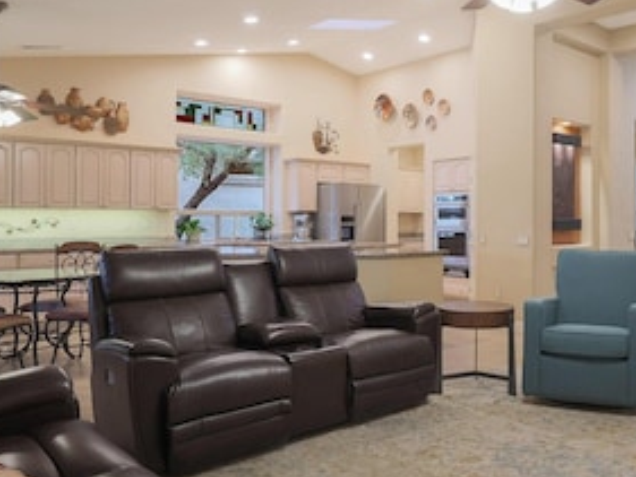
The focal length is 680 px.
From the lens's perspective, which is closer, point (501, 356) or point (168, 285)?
point (168, 285)

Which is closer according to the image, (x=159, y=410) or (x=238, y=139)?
(x=159, y=410)

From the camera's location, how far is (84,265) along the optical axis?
22.7ft

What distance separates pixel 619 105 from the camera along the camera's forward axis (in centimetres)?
769

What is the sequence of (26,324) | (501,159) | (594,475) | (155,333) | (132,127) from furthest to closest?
1. (132,127)
2. (501,159)
3. (26,324)
4. (155,333)
5. (594,475)

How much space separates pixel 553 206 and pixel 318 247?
383cm

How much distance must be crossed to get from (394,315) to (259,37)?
17.5 feet

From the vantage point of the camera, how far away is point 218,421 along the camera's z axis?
10.9 feet

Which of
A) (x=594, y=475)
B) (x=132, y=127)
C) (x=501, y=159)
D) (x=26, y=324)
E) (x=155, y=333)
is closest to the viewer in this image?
(x=594, y=475)

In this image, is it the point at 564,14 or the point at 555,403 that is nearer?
the point at 555,403

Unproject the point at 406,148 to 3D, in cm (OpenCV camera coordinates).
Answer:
(138, -139, 1032)

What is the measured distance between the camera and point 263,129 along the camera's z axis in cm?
1030

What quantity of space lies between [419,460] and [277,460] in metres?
0.68

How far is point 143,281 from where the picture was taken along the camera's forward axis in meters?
3.80

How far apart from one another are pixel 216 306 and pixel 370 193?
6.25 metres

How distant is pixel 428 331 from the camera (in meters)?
4.23

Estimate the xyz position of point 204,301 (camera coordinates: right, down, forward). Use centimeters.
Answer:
(-59, 35, 401)

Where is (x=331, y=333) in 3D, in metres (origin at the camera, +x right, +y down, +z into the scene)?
(0.11, 0.58, 4.27)

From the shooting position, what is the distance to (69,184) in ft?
29.0

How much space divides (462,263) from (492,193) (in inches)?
78.0

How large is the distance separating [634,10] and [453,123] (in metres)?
3.41

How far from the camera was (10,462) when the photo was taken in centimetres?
216

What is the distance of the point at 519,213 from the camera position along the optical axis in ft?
22.5
